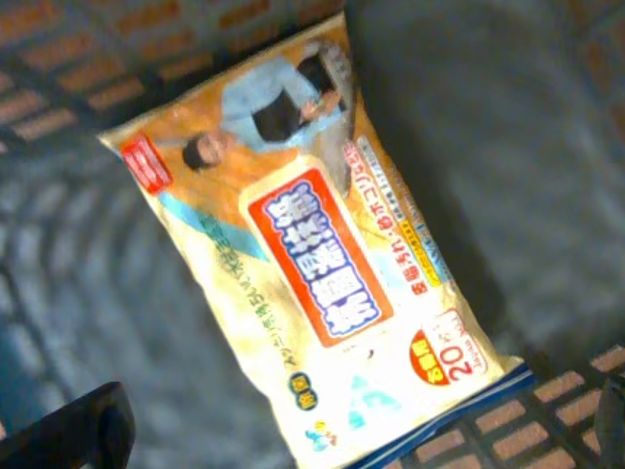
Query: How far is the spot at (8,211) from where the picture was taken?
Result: Around 0.267m
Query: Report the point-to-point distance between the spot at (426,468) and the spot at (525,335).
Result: Around 0.098m
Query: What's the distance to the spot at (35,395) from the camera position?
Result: Around 0.271m
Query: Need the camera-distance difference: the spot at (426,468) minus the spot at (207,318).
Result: Around -0.044m
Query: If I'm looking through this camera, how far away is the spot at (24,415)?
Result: Around 0.266m
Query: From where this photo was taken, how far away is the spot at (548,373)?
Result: Around 0.243m
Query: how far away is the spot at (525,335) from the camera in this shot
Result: Around 0.264m
